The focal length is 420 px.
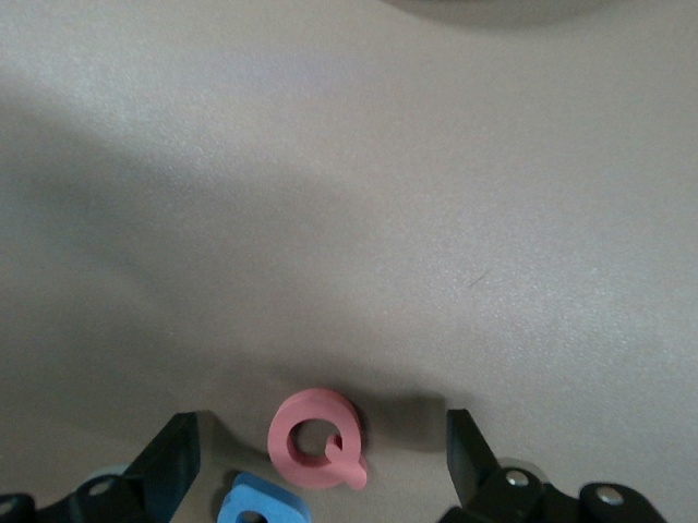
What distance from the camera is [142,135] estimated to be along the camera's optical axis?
14.8cm

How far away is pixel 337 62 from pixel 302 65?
0.012 m

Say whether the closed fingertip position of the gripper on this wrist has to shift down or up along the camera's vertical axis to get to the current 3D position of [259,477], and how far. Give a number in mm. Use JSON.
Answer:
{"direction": "down", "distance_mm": 18}

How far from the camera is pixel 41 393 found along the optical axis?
0.492 feet

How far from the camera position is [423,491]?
15.3 centimetres

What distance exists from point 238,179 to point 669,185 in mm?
155

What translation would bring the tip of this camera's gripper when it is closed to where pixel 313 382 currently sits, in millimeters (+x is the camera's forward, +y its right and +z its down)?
(-12, -3, -17)

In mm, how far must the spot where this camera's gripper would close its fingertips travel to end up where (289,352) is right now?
33

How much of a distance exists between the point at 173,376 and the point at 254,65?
0.114 metres

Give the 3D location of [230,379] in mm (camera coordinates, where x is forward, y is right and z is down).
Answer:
(151, -43, 42)

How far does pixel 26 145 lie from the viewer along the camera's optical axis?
147 millimetres

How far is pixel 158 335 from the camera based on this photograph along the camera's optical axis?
15.0cm

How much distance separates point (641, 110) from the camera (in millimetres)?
151

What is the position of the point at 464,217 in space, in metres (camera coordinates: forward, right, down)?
(0.151, 0.040, -0.016)

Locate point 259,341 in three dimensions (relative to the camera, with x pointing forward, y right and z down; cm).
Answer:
(15.1, -3.3, 2.8)

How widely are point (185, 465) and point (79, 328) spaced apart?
62 millimetres

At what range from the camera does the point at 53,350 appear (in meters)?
0.150

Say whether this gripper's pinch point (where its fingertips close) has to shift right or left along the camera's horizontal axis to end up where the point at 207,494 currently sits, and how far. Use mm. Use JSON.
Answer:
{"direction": "left", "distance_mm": 41}

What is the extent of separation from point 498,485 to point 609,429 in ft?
0.258

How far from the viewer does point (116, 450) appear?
0.495ft

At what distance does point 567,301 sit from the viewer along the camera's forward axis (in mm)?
152

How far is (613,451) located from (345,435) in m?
0.099
